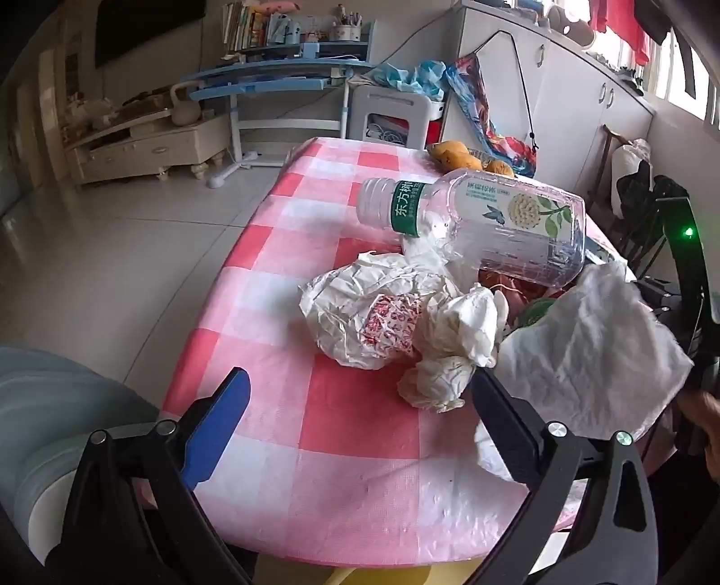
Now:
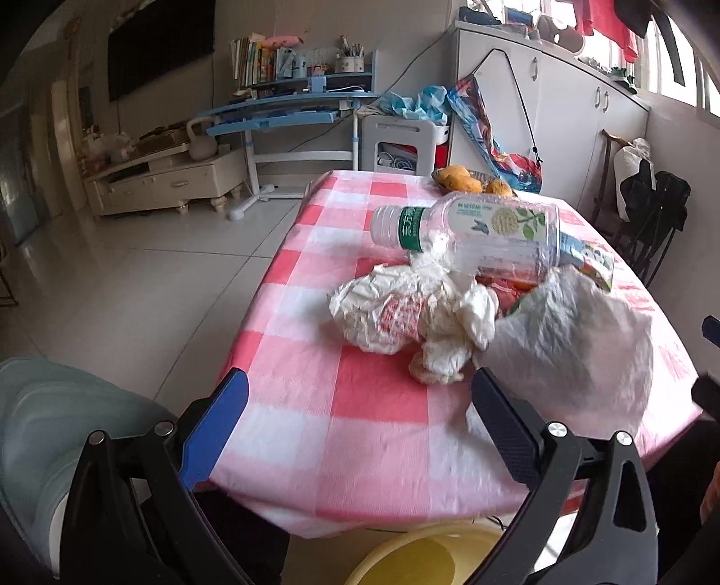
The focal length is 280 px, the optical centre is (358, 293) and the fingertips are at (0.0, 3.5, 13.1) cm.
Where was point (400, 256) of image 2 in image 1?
[390, 239]
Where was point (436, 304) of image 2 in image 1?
[437, 310]
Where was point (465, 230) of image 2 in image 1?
[475, 217]
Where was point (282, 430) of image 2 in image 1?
[241, 462]
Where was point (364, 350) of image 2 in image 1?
[342, 364]
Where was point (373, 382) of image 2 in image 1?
[352, 405]
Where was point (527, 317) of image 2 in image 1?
[552, 331]
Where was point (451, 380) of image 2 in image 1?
[450, 407]
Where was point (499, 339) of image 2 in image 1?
[518, 357]
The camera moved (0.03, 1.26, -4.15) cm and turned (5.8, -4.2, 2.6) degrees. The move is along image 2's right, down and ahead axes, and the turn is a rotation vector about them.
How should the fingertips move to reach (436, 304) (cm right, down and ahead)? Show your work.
In image 1: (437, 310)
Lens distortion: small
Corrected for the turn = (437, 310) rotated by (-5.8, 4.2, -2.6) degrees = (462, 335)
Shift in y = 335 - 304 = 31 px
Pixels from centre = 335 - 293 = 42 px
Depth = (focal length * move down - pixels from centre * move ahead) / shift = (280 * 1.26 - 42 * (-4.15)) / 31 = (352.8 - (-174.3)) / 31 = 527.1 / 31 = 17.0 cm
Right of the camera ≈ 4.9 cm
Down from the camera ≈ 0.7 cm
Offset = (right, down, depth) - fingertips = (4.9, 0.7, 17.0) - (0.0, 3.5, 13.1) = (4.9, -2.8, 3.9) cm
Would the fingertips close on that exact spot? no
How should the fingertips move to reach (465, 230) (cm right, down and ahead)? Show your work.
In image 1: (475, 217)
Lens distortion: small
Corrected for the turn = (475, 217) rotated by (-5.8, 4.2, -2.6) degrees = (494, 239)
Shift in x = 494 - 465 = 29 px
Pixels from centre = 494 - 358 = 136 px
Depth = (focal length * move right - pixels from centre * move ahead) / shift = (280 * 0.03 - 136 * (-4.15)) / 29 = (8.4 - (-564.4)) / 29 = 572.8 / 29 = 19.8 cm
Right of the camera ≈ 8.1 cm
Down from the camera ≈ -4.7 cm
Offset = (right, down, depth) - fingertips = (8.1, -4.7, 19.8) - (0.0, 3.5, 13.1) = (8.1, -8.2, 6.7) cm
Would the fingertips close on that exact spot? no
